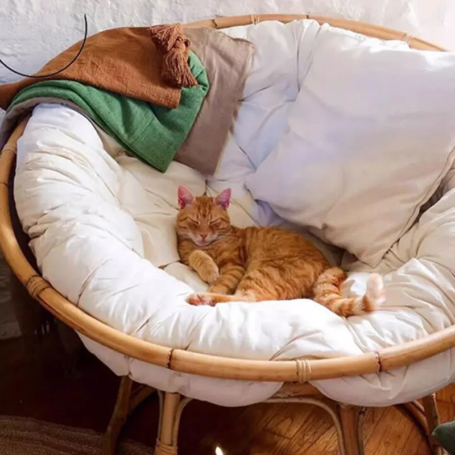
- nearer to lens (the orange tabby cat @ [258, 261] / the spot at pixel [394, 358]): The spot at pixel [394, 358]
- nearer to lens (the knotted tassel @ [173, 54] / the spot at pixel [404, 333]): The spot at pixel [404, 333]
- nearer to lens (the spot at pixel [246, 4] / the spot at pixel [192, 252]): The spot at pixel [192, 252]
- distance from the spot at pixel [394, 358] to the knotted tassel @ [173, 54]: 96 cm
